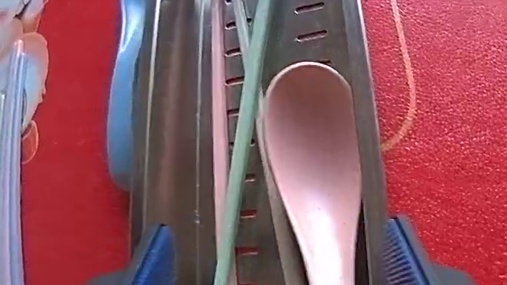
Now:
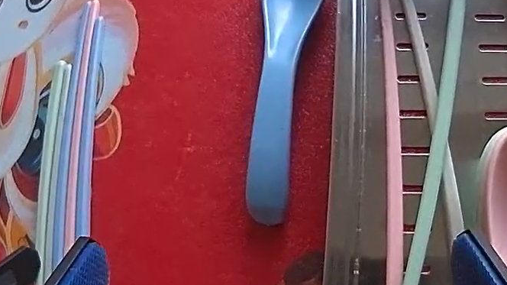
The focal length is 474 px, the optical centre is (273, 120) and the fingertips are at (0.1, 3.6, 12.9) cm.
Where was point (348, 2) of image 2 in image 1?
[156, 0]
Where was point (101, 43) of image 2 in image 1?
[24, 73]
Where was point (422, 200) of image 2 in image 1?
[234, 152]
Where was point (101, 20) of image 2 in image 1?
[23, 55]
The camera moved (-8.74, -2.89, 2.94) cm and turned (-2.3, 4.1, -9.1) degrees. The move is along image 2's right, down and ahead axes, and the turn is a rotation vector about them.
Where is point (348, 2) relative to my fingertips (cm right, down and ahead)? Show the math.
Same point in image 1: (156, 0)
Lens distortion: small
Corrected for the turn = (156, 0) rotated by (2.3, -4.1, 9.1) degrees = (141, -43)
Disparity in x = 141 − 348 = -207 px
Pixels from centre = 141 − 273 = -132 px
Depth = (focal length × move right − pixels from centre × move ahead) ÷ disparity = (474 × (-8.74) − (-132) × 2.94) ÷ (-207) = (-4142.76 − (-388.08)) ÷ (-207) = -3754.68 ÷ (-207) = 18.1 cm
Right of the camera ≈ 3.0 cm
Down from the camera ≈ -4.6 cm
From the fingertips = (right, down, depth) − fingertips = (3.0, -4.6, 18.1) − (0.1, 3.6, 12.9) = (2.9, -8.2, 5.2) cm
Would the fingertips close on that exact spot? no
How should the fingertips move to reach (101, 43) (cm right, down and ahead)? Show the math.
Same point in image 1: (24, 73)
Lens distortion: too large to triangulate
Depth by eye ≈ 24.7 cm
Right of the camera ≈ -9.5 cm
Down from the camera ≈ -4.2 cm
From the fingertips = (right, down, depth) − fingertips = (-9.5, -4.2, 24.7) − (0.1, 3.6, 12.9) = (-9.6, -7.8, 11.8) cm
Would the fingertips close on that exact spot? no
